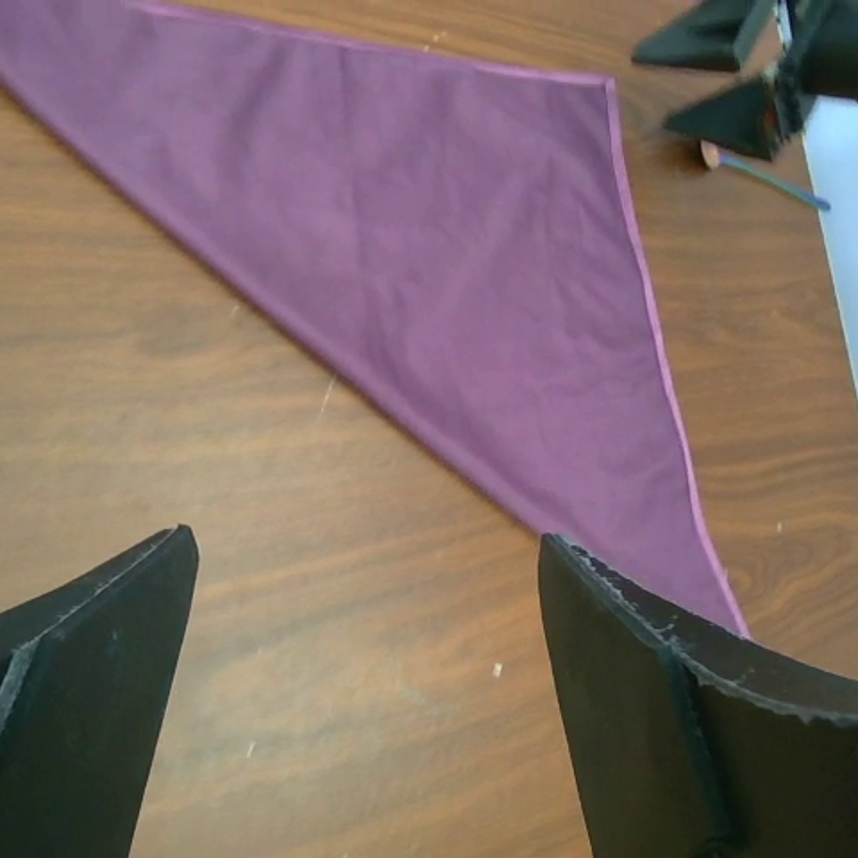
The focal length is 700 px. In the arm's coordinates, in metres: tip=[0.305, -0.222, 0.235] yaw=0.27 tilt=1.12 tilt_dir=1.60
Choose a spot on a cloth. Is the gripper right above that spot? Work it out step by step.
Cloth: pixel (420, 210)
Spot straight below the gripper: (183, 573)
Offset right in the picture ≈ 0.132 m
Offset up in the picture ≈ 0.228 m
Picture right, in the arm's axes = (cos(yaw), sin(yaw)) = (cos(0.27), sin(0.27)) = (0.964, 0.267)
Picture up, in the arm's axes = (-sin(yaw), cos(yaw)) = (-0.267, 0.964)
Move = offset right × picture right + offset up × picture up = 0.132 × (0.964, 0.267) + 0.228 × (-0.267, 0.964) = (0.066, 0.255) m
Goal = tip + move = (0.305, -0.222) + (0.066, 0.255) = (0.371, 0.033) m
Length of the move = √(0.066² + 0.255²) = 0.263 m
Lined up (within 0.02 m)? 0.263 ≥ 0.02, so no
